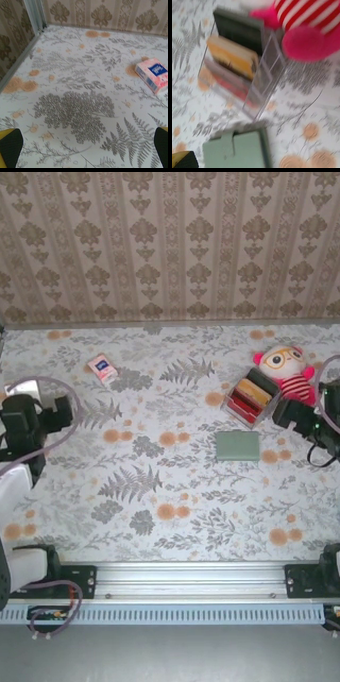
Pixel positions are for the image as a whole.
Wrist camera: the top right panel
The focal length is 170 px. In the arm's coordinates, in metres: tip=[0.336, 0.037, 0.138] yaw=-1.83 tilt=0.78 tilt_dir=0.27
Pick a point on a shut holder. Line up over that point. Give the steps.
Shut holder: pixel (237, 160)
Spot straight below the gripper: (322, 142)
Gap right in the picture ≈ -0.111 m
Gap up in the picture ≈ -0.024 m
Picture right, in the arm's axes = (cos(yaw), sin(yaw)) = (cos(-1.83), sin(-1.83)) = (-0.256, -0.967)
Picture up, in the arm's axes = (-sin(yaw), cos(yaw)) = (0.967, -0.256)
Move = gap right × picture right + gap up × picture up = -0.111 × (-0.256, -0.967) + (-0.024) × (0.967, -0.256) = (0.005, 0.113) m
New position = tip + move = (0.336, 0.037) + (0.005, 0.113) = (0.341, 0.150) m
Distance to move = √(0.005² + 0.113²) = 0.113 m
Already lined up (within 0.02 m)? 0.113 ≥ 0.02, so no
